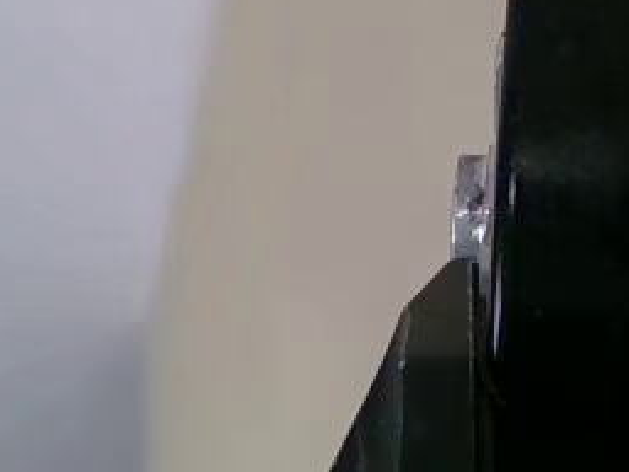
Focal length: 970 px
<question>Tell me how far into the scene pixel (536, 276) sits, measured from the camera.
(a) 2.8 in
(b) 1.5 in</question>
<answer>a</answer>
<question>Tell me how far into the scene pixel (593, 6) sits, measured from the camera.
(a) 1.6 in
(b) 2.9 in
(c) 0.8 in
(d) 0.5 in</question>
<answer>b</answer>
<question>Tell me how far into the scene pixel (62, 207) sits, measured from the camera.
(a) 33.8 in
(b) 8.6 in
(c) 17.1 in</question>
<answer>a</answer>
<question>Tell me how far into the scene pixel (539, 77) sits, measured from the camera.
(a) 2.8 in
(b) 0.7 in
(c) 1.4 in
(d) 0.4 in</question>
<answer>a</answer>
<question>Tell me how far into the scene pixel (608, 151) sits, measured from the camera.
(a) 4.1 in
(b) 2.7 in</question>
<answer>b</answer>
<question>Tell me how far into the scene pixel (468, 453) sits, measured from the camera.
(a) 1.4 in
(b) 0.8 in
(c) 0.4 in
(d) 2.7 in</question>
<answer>d</answer>
